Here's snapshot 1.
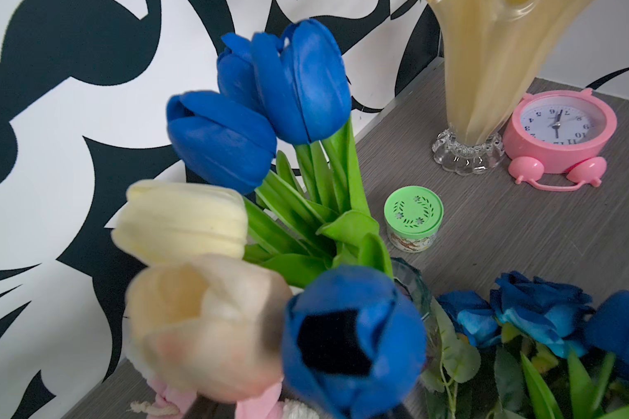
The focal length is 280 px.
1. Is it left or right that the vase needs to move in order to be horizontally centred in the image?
Left
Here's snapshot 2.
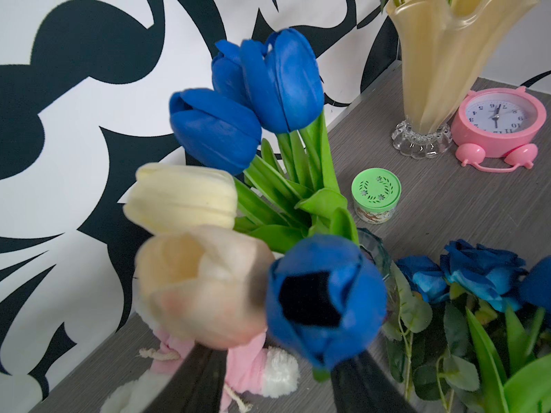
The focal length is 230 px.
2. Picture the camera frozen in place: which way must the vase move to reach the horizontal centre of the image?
Left
